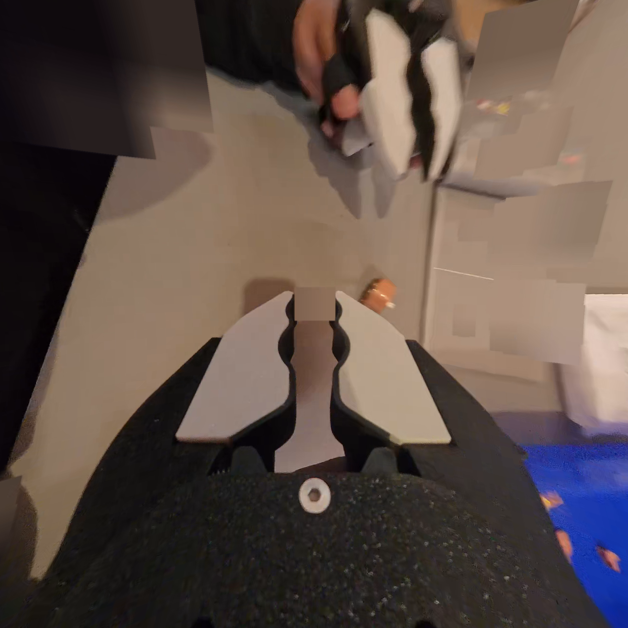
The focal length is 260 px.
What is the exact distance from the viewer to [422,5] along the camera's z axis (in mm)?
166

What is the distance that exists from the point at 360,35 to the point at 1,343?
0.306 m

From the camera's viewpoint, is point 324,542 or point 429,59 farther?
point 429,59

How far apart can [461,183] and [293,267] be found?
0.187 meters

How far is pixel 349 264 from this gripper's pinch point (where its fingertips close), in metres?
0.126

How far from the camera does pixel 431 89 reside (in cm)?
17.2

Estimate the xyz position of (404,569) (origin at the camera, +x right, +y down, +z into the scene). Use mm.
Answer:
(14, 40, 41)

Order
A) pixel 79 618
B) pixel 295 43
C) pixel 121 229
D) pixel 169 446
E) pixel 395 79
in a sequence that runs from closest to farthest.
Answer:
pixel 79 618 < pixel 169 446 < pixel 395 79 < pixel 295 43 < pixel 121 229

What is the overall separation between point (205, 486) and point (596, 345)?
0.333 metres

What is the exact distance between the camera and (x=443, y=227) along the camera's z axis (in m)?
0.269

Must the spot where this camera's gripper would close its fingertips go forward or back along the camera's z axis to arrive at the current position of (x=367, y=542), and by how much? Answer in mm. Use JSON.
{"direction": "back", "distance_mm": 100}

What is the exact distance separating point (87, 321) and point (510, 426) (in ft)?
1.296

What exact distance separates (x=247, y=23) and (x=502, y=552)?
352 millimetres

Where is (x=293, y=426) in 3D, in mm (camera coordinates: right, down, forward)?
(-6, 33, 77)

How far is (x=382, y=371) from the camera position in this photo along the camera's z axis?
0.269ft

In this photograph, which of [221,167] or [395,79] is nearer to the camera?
[395,79]

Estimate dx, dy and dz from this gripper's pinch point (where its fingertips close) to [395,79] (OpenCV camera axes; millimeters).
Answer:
(49, -132, 15)

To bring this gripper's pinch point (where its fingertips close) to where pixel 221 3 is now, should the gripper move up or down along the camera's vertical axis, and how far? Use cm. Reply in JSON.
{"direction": "up", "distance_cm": 25.6}

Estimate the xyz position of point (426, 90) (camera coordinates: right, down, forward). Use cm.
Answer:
(7.4, -14.8, 17.5)

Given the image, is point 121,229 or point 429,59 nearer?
point 429,59

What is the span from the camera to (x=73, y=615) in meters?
0.037

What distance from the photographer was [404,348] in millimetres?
91

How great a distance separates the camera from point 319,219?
263 mm

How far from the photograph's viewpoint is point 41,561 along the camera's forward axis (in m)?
0.200

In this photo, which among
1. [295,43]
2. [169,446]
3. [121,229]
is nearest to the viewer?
[169,446]

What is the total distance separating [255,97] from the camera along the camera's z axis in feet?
0.908

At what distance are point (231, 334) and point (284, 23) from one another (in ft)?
0.889
